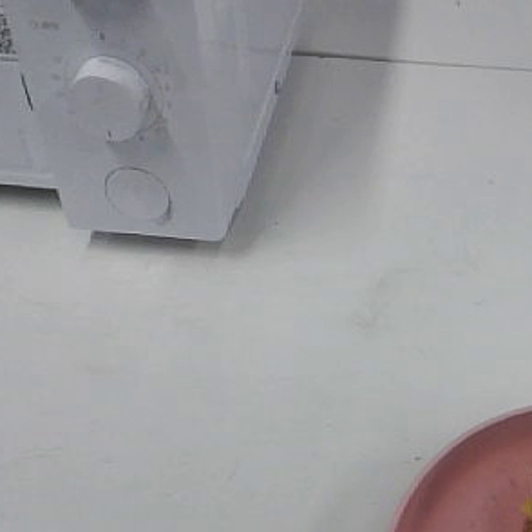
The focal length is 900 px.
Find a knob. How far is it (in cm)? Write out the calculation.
Pixel: (109, 89)
Edge pixels: (110, 57), (110, 140)
Apparent size = 140 - 57 = 83 px
Physical size: about 3.9 cm
Distance from the camera = focal length * physical size / apparent size = 900 * 3.9 / 83 = 42.3 cm
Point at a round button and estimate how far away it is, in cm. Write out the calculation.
Pixel: (136, 192)
Edge pixels: (107, 195), (169, 195)
Apparent size = 169 - 107 = 62 px
Physical size: about 3.5 cm
Distance from the camera = focal length * physical size / apparent size = 900 * 3.5 / 62 = 50.8 cm
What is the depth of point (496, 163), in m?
0.612
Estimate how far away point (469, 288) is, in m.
0.527
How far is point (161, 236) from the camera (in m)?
0.522
